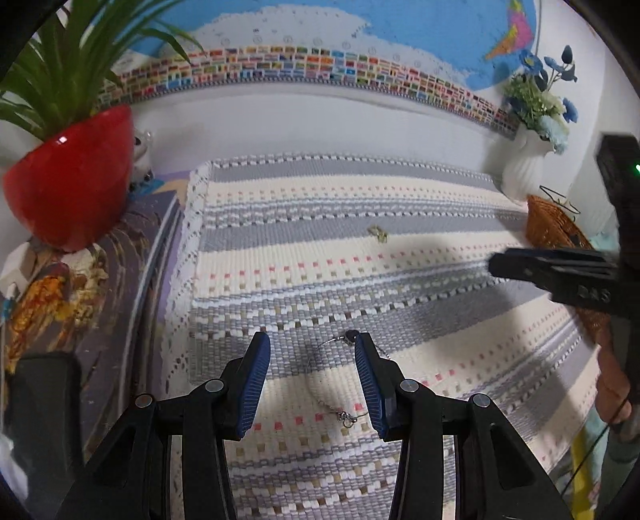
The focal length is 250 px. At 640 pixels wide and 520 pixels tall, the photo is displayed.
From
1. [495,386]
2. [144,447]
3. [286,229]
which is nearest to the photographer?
[144,447]

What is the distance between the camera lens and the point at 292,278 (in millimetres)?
206

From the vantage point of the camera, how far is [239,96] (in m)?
0.270

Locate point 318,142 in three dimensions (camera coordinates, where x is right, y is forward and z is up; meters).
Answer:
(0.006, 0.350, 0.206)

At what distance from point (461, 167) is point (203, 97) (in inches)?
19.51

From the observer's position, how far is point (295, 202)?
0.275 meters

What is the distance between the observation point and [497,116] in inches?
13.11

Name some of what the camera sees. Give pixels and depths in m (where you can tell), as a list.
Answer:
- white vase (524, 167)
- woven striped cloth (359, 280): 0.210 m
- thin wire necklace (320, 384)

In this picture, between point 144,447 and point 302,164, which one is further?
point 302,164

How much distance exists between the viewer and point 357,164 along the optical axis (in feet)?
1.129

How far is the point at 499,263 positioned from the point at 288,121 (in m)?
0.328

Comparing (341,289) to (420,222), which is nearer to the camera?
(341,289)

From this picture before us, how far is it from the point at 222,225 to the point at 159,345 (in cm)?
13.8

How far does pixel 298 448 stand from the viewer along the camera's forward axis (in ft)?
0.391

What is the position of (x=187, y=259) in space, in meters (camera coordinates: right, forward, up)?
(-0.117, 0.207, 0.013)

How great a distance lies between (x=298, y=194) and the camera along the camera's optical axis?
28.5cm

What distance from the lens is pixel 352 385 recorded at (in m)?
0.149

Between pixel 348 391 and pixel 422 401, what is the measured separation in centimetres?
8.8
